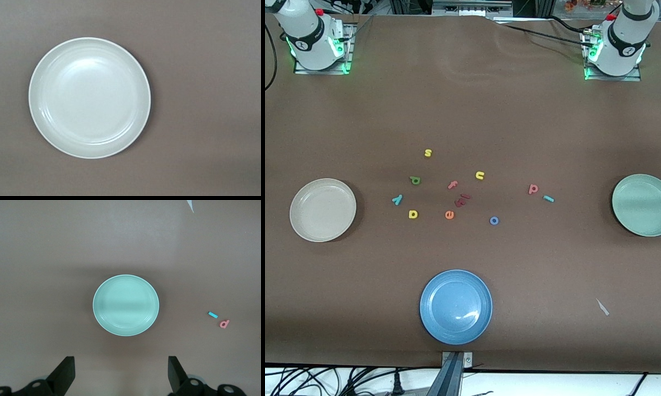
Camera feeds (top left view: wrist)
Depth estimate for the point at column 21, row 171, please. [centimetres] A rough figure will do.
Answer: 57 centimetres
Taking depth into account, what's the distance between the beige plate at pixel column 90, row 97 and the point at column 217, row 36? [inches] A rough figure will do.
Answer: 9 inches
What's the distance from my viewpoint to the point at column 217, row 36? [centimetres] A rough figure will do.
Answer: 51 centimetres
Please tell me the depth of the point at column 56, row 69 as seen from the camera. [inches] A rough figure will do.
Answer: 21 inches
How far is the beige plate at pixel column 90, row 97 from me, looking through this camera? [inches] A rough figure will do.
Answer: 21 inches
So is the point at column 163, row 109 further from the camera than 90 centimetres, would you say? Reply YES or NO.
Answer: NO
